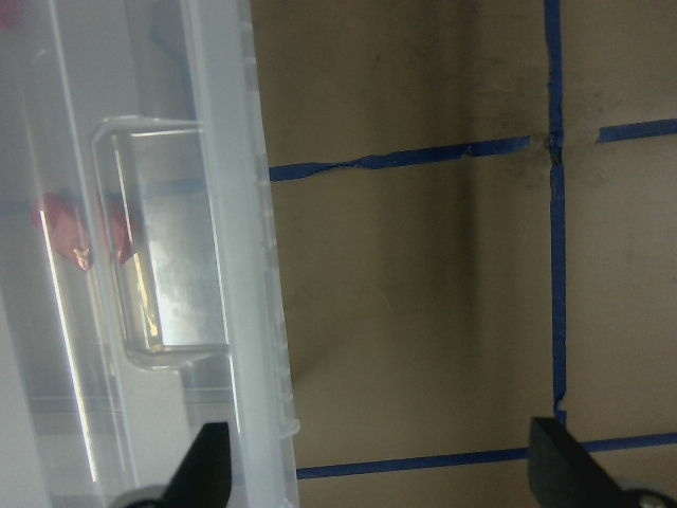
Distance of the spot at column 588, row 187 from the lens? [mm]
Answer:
about 339 mm
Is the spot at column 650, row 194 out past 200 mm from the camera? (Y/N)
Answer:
Y
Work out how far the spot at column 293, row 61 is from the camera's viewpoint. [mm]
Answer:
about 325 mm
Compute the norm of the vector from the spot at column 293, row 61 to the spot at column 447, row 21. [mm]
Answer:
about 104 mm
